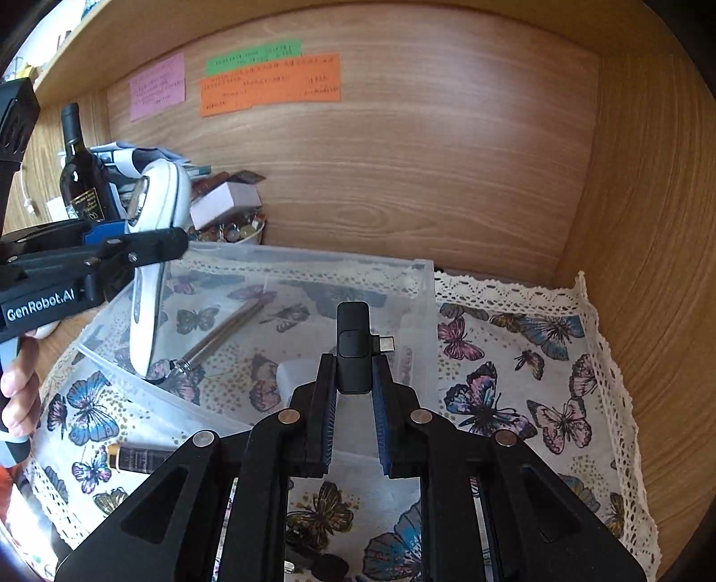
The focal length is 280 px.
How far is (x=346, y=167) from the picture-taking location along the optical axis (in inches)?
12.36

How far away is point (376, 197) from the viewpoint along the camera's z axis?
329mm

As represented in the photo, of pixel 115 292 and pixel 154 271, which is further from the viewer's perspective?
pixel 115 292

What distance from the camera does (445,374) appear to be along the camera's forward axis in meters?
0.214

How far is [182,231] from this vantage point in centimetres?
13.0

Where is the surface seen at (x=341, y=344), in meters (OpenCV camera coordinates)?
(-0.004, 0.021, 0.121)

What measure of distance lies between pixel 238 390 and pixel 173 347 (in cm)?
9.1

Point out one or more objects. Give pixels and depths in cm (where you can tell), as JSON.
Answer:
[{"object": "thin metal pen", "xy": [219, 334], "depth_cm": 24.5}, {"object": "butterfly cloth", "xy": [537, 381], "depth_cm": 19.8}, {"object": "dark wine bottle", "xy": [78, 179]}, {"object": "clear plastic tray", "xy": [313, 287]}, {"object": "small black usb-c adapter", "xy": [354, 349], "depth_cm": 11.9}]

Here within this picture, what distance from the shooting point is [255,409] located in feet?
0.618

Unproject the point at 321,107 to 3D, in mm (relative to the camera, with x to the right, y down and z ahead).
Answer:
(-35, -225, 271)

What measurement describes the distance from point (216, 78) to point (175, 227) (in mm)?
301

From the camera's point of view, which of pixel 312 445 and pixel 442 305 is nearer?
pixel 312 445

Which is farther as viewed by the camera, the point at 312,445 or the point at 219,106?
the point at 219,106

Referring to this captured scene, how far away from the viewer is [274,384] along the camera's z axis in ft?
0.678

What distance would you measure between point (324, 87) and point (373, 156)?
0.348ft

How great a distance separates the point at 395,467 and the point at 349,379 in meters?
0.053

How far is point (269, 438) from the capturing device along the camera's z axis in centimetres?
6.5

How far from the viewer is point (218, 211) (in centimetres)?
30.1
